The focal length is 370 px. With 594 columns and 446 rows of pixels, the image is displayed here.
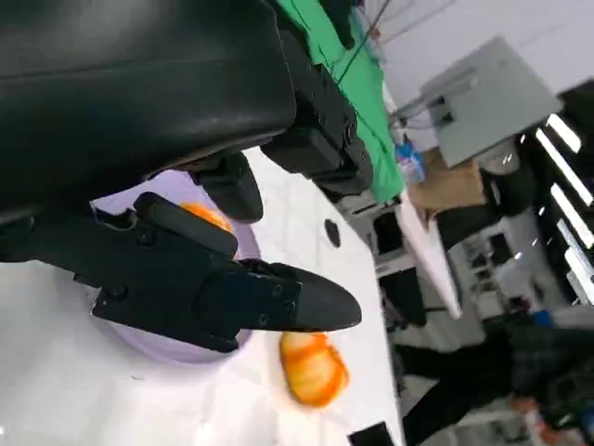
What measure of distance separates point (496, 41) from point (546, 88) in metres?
0.354

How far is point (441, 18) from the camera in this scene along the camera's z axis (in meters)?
1.823

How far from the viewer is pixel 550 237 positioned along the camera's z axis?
4.306 meters

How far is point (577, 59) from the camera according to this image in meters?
1.876

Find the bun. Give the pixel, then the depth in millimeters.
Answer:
(314, 368), 392 millimeters

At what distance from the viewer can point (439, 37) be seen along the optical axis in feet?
6.191

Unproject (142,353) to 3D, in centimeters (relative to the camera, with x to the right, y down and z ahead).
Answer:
(-11.6, 9.4, 26.4)

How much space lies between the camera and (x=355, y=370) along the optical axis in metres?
0.549

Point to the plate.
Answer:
(172, 342)

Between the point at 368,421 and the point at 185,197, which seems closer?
the point at 185,197

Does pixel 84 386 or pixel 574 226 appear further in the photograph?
pixel 574 226

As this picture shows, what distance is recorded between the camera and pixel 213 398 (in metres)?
0.304

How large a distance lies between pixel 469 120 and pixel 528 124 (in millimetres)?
204

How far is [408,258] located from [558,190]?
414.4 centimetres

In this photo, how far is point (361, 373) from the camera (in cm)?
56.3

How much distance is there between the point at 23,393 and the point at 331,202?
812mm

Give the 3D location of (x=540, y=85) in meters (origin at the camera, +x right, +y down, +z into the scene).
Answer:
(0.719, -0.421, 1.088)

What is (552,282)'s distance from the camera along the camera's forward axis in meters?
4.288

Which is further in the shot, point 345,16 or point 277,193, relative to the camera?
point 345,16
